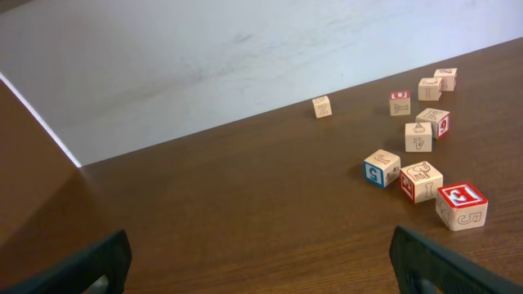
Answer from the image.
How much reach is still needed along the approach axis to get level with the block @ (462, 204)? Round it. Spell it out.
twelve centimetres
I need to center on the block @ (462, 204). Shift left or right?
right
